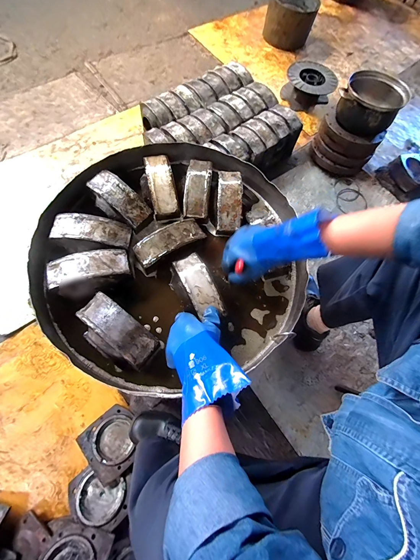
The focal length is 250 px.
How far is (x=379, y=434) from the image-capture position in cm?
26.3

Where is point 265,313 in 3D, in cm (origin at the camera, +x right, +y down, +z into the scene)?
(12.6, 7.5, 57.3)

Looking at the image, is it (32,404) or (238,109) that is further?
(238,109)

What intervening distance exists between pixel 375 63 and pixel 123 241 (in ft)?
5.979

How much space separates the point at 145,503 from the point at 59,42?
2031 millimetres

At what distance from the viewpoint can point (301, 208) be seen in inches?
41.68

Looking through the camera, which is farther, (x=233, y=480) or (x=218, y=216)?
(x=218, y=216)

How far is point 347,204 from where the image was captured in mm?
1089

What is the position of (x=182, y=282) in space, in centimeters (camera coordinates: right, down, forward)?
(-5.6, 0.5, 51.6)

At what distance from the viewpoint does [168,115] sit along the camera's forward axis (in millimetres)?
982

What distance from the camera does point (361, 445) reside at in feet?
0.901

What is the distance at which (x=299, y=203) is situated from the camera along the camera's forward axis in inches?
41.92

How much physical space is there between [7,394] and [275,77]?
1.825m

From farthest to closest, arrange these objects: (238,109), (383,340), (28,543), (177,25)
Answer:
(177,25) > (238,109) > (28,543) > (383,340)

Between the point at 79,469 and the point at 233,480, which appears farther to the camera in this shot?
the point at 79,469

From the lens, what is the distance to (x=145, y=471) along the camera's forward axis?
17.66 inches

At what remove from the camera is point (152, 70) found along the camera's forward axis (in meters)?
1.326

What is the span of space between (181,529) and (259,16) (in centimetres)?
218.8

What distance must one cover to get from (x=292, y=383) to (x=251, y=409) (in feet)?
0.531

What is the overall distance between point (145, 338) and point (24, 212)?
93.7 cm

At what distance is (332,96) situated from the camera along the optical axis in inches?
48.05

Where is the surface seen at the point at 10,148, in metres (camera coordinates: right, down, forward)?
(-0.881, -0.584, 1.121)

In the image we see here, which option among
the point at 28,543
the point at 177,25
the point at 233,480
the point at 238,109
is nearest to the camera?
the point at 233,480
